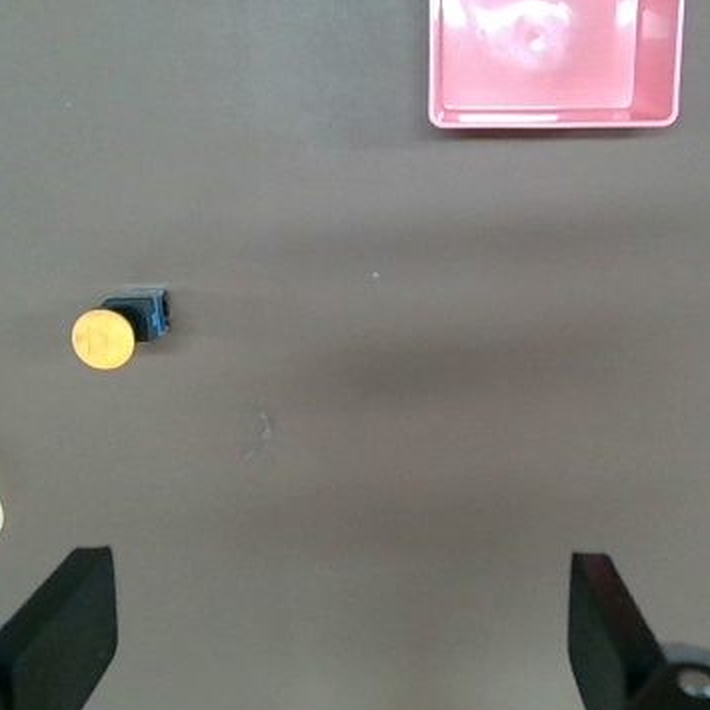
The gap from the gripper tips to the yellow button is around 0.361m.
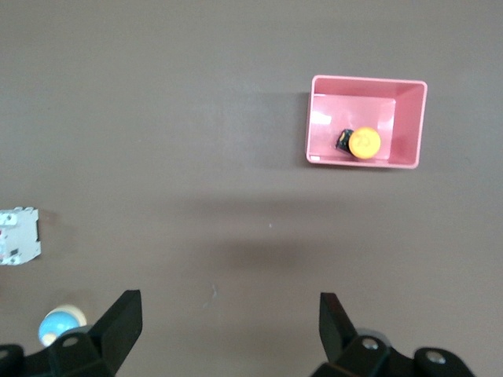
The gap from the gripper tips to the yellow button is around 0.285m.
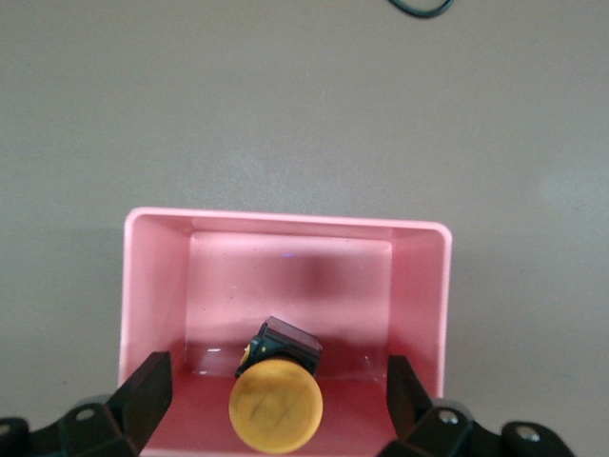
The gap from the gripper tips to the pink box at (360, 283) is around 0.085m.
